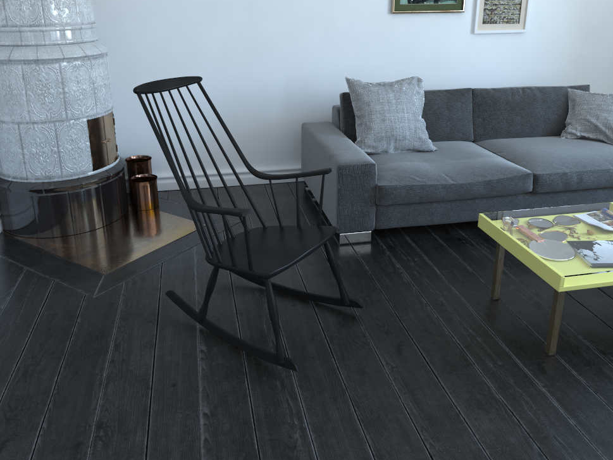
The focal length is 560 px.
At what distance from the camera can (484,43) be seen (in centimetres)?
406

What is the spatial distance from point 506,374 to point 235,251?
45.3 inches

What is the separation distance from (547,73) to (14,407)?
4.10m

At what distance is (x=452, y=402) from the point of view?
205 cm

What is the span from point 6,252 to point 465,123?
117 inches

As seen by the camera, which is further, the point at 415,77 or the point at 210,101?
the point at 415,77

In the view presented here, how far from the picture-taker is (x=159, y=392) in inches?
81.9

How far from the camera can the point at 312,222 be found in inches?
137

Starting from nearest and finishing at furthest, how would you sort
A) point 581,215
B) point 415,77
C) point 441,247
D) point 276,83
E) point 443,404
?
1. point 443,404
2. point 441,247
3. point 415,77
4. point 276,83
5. point 581,215

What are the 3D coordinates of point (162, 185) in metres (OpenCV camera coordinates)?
(-1.03, -0.32, 3.97)

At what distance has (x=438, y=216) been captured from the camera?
3219 mm

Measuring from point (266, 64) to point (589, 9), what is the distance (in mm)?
2535

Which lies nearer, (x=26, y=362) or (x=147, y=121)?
(x=26, y=362)

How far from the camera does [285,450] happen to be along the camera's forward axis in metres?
1.84

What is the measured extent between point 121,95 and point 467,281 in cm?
251

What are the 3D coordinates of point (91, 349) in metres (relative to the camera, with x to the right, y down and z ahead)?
(-0.86, 0.48, 2.31)

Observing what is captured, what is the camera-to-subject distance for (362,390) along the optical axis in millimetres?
2089

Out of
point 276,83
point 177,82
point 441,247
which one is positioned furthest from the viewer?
point 276,83

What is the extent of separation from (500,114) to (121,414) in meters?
3.08

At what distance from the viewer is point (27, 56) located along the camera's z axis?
286 cm

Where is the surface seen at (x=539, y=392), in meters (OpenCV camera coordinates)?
(0.84, 0.58, 2.08)

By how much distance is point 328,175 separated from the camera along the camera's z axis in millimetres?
3205
